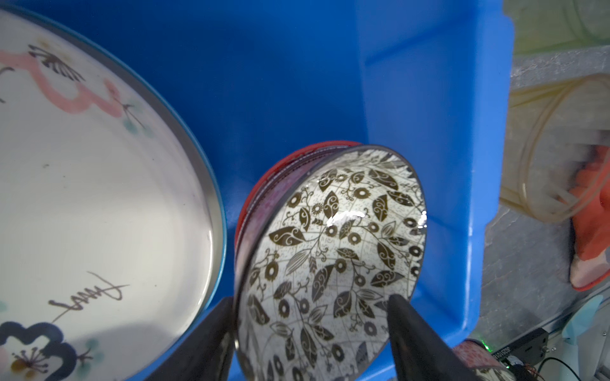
### Would the jaws have to travel up or down in the wrist-cam image to be aimed directly at the cream floral plate at x=113, y=228?
up

### Would the jaws have to travel up or down in the wrist-cam image to be aimed directly at the plastic bin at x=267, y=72?
up

### How far ahead of your fingertips is the cream floral plate at x=113, y=228, counting only the way the gripper faces (cm)? Roughly is fine.
4

### distance camera the plastic bin
[cm] Roughly is fine.
15

### Please report the left/right offset of the cream floral plate at x=113, y=228 from the gripper. [cm] Roughly is fine. Positive means right.
-11

